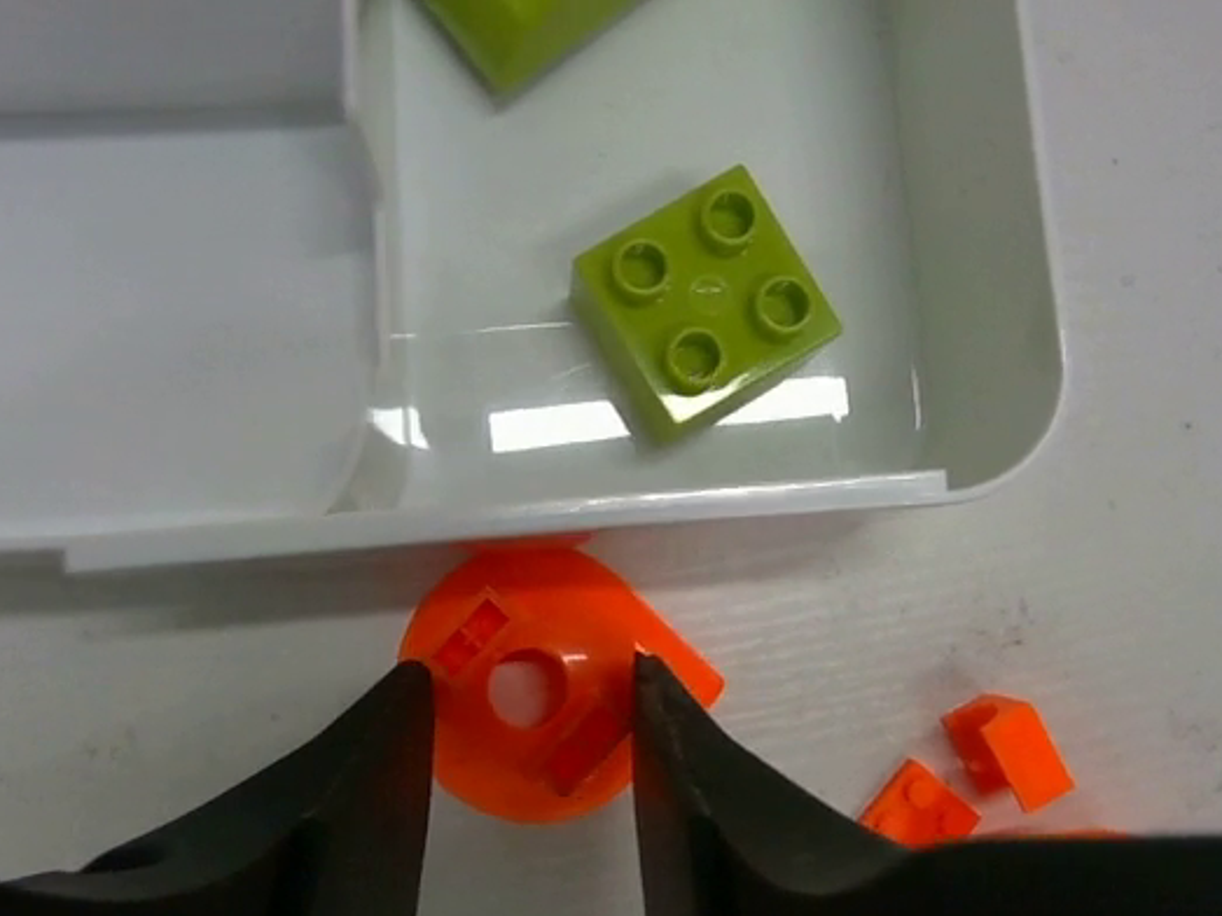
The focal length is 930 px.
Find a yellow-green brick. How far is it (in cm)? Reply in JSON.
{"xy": [709, 300], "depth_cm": 14.4}
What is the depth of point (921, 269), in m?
0.16
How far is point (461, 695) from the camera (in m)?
0.15
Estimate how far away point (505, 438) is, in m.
0.16
